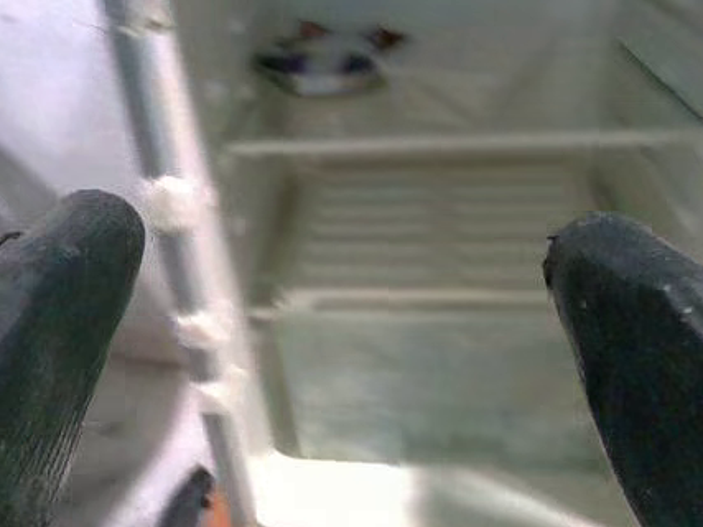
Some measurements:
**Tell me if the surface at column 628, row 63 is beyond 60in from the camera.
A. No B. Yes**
A.

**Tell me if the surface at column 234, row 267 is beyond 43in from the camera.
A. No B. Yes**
A.

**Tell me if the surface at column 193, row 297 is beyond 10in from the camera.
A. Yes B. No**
A.

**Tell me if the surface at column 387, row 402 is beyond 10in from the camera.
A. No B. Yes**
B.

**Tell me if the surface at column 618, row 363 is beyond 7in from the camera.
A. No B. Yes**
A.

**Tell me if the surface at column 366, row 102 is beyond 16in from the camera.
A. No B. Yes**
B.

